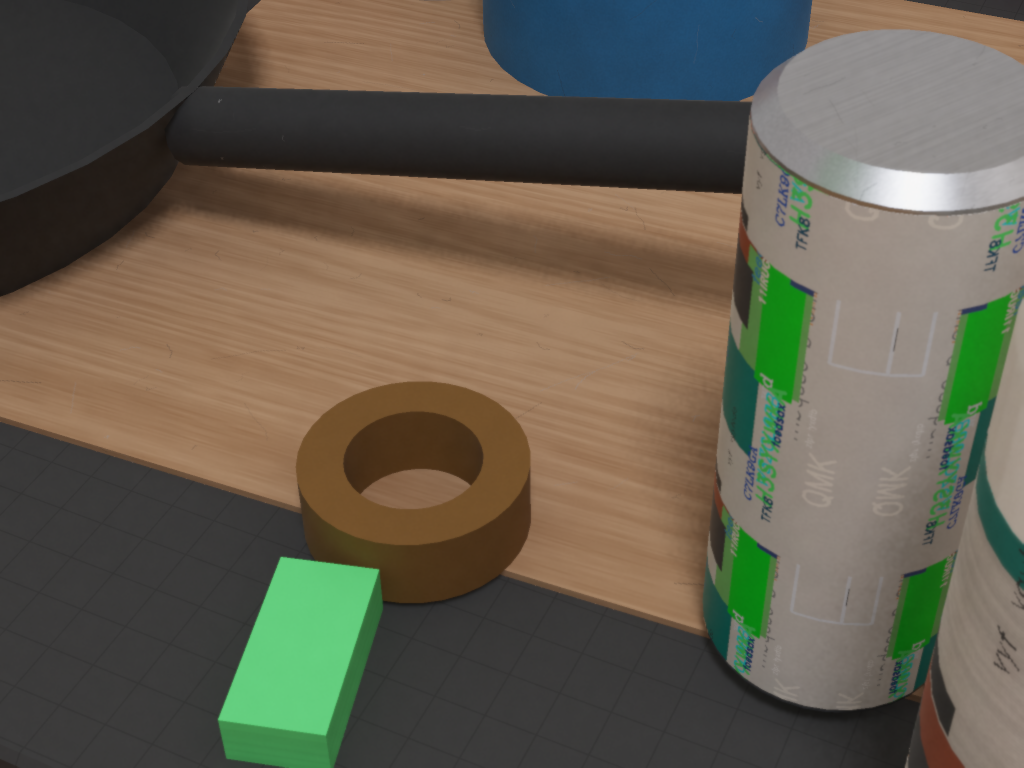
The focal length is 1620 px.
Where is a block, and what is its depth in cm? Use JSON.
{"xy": [302, 665], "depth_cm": 33.6}
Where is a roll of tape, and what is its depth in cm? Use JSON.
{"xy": [412, 440], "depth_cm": 38.9}
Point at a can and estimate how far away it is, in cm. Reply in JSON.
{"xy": [862, 358], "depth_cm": 27.2}
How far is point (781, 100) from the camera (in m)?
0.268
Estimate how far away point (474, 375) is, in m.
0.421
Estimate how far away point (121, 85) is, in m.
0.523
